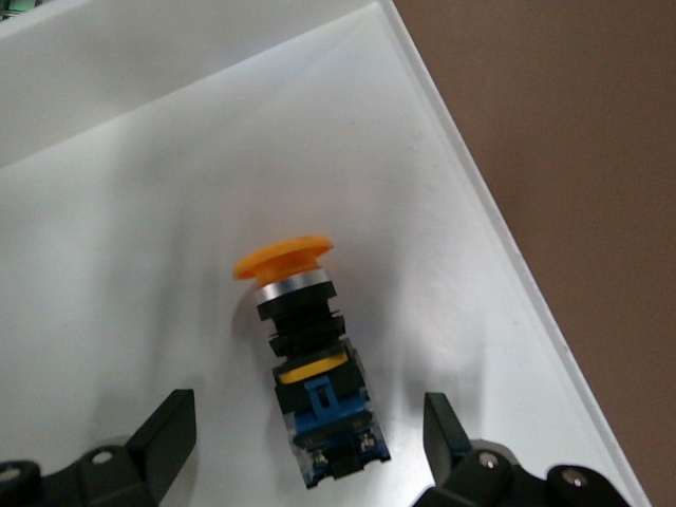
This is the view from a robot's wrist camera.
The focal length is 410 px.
Query: To aim at the button at x=306, y=359, where should the TCP go, across and up or down? Answer in a sentence.
Result: Pointing the fingers straight at the button at x=306, y=359 calls for a shift of 0.0 cm left and 3.1 cm up.
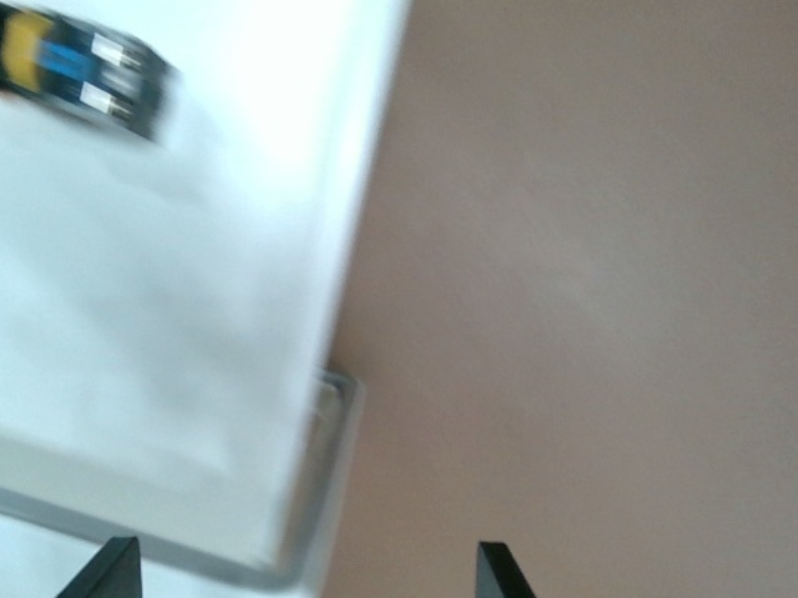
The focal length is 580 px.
Query: To aim at the button at x=39, y=56, where should the TCP go, across and up or down? Answer in a sentence.
Result: Pointing the fingers straight at the button at x=39, y=56 calls for a shift of 9.1 cm left and 15.1 cm up.
